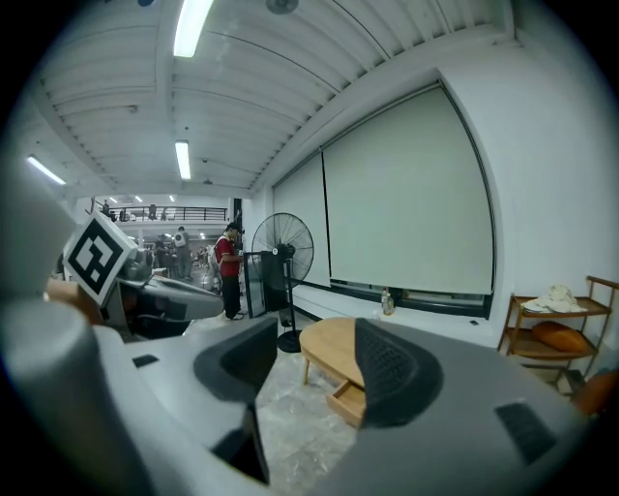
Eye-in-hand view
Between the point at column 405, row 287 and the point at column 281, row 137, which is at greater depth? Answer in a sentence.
That would be the point at column 281, row 137.
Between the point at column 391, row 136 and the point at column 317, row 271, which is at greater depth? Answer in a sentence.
That would be the point at column 317, row 271.
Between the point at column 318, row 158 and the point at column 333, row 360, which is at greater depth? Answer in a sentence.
That would be the point at column 318, row 158.
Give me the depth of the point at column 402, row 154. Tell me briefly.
Approximately 3.9 feet.
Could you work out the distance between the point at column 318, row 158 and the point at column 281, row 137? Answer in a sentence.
The distance is about 2.7 feet.
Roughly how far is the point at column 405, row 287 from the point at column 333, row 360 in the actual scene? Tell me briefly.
Around 3.3 feet, point to point.
